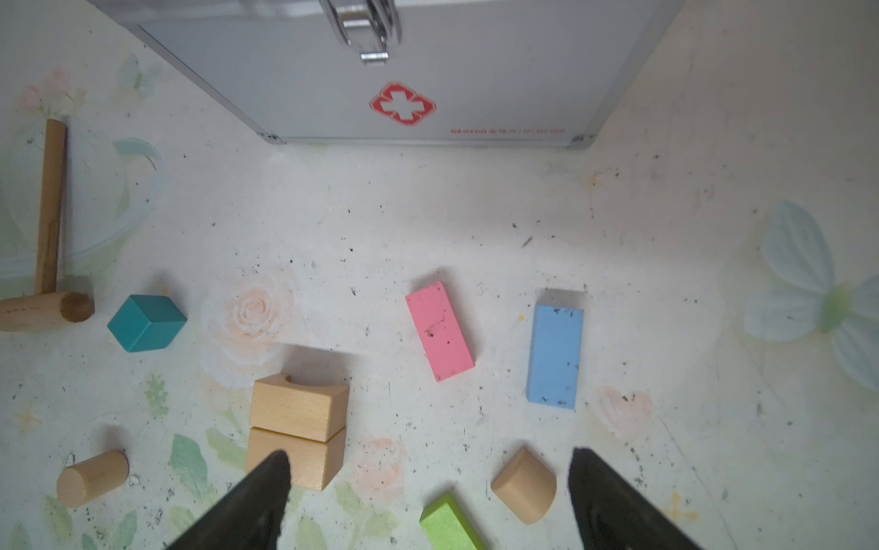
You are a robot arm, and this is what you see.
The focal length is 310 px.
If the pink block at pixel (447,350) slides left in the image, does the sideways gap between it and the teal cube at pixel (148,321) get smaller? yes
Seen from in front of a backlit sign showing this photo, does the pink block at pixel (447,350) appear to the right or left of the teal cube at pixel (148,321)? right
